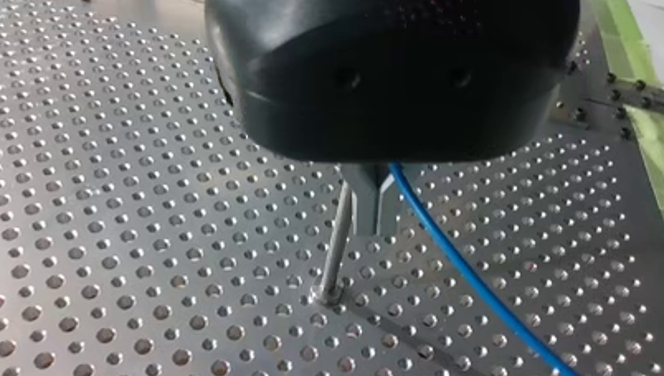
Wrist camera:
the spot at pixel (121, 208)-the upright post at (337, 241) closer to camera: The upright post at (337, 241)
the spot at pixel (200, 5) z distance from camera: 19 inches
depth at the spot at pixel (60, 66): 16 inches
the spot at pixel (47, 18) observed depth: 17 inches
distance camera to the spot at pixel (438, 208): 14 inches
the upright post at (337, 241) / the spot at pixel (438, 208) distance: 5 inches
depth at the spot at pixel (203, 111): 15 inches
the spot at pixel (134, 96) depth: 15 inches
